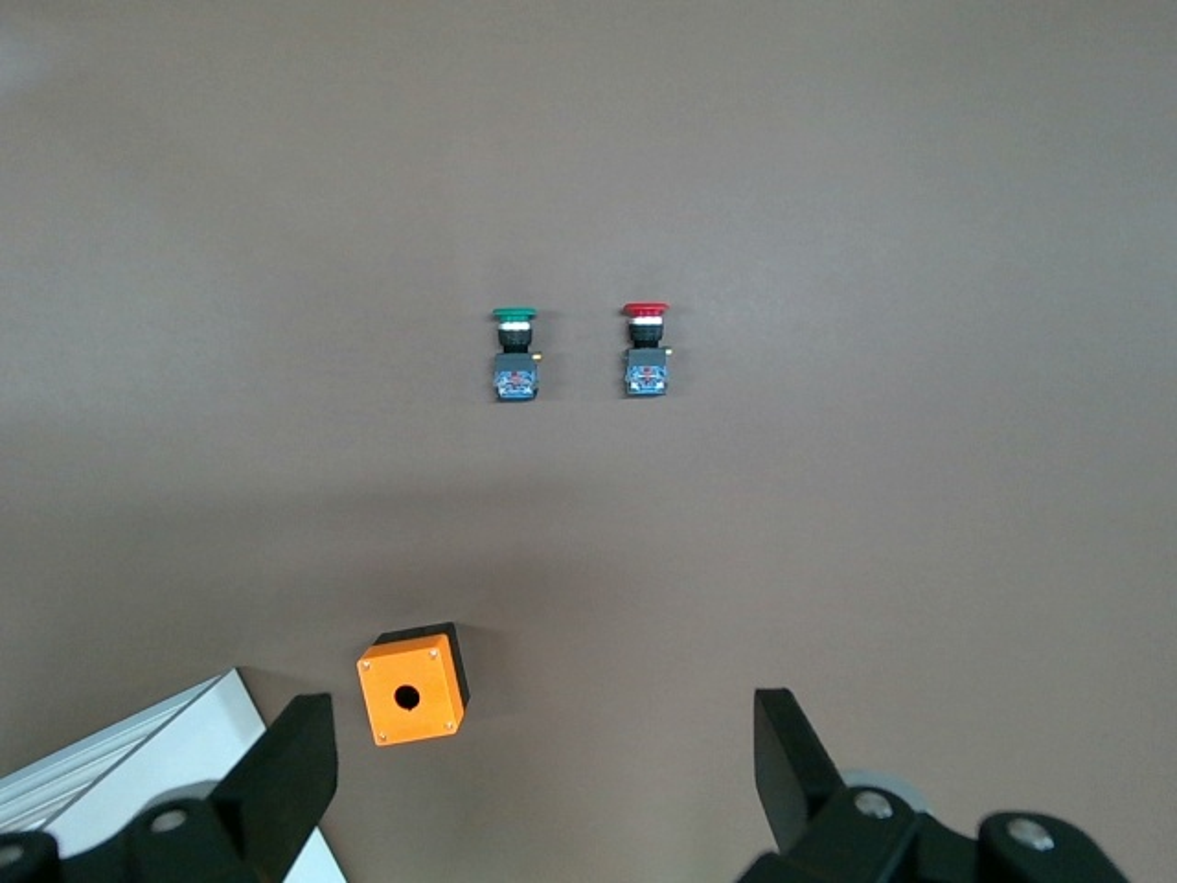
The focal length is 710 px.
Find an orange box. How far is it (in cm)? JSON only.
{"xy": [414, 688], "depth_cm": 60.1}
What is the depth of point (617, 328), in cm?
62.5
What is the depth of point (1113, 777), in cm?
66.2
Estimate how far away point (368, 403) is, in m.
0.635
